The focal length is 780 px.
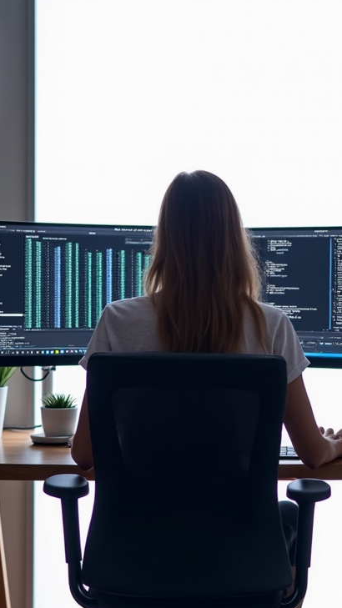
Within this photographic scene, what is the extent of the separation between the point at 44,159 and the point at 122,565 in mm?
1567

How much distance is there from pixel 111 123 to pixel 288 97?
606 mm

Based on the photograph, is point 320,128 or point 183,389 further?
point 320,128

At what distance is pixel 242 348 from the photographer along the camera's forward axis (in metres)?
1.57

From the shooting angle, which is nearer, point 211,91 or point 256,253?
point 256,253

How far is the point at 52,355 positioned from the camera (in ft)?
7.47

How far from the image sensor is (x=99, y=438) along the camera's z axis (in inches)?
56.5

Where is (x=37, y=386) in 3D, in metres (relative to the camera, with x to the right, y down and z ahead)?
(-0.45, 0.28, 2.62)

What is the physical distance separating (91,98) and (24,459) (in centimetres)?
128

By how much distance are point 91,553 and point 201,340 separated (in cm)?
46

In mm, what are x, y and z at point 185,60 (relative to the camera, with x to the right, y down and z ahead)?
(50, -825, 2619)

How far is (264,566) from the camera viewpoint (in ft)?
4.72

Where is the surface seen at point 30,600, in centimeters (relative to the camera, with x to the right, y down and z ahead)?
(-46, 97, 257)

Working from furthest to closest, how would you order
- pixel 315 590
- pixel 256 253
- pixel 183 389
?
pixel 315 590 → pixel 256 253 → pixel 183 389

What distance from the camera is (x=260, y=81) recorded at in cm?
262

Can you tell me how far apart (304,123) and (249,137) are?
0.19 meters

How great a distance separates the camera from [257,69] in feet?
8.59

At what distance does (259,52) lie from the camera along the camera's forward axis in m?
2.62

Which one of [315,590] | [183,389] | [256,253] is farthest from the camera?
[315,590]

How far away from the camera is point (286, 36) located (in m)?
2.61

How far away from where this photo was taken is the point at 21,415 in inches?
103

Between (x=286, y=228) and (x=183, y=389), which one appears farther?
(x=286, y=228)

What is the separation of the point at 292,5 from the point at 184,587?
1.98 m
